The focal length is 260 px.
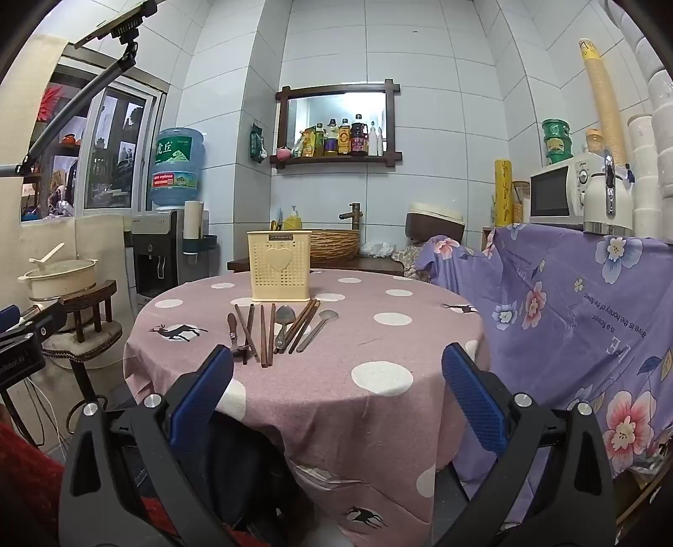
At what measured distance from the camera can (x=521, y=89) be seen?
2.778ft

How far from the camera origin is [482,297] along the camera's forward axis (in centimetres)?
88.6

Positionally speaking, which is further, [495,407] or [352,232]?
[352,232]

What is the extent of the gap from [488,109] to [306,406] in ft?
5.732

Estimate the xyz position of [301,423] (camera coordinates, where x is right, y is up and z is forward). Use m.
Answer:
(-0.035, -0.151, 0.225)

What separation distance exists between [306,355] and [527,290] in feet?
2.669

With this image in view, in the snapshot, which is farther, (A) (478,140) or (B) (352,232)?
(A) (478,140)

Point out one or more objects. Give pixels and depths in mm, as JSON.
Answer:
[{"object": "table", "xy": [378, 404], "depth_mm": 241}, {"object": "holder", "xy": [279, 264], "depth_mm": 546}]

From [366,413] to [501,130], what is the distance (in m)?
1.674

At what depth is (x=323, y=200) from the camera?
1459 millimetres

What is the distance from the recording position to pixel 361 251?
4.567 ft

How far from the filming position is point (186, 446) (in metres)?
0.062

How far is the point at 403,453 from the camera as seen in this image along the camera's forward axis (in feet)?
0.794

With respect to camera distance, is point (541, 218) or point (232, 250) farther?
point (232, 250)

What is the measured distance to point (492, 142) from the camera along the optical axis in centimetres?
119.6

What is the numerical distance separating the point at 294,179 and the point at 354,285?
100.1 centimetres

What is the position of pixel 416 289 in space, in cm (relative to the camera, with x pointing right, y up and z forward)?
(21.8, -4.8, 68.9)

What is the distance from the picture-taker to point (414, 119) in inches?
49.95
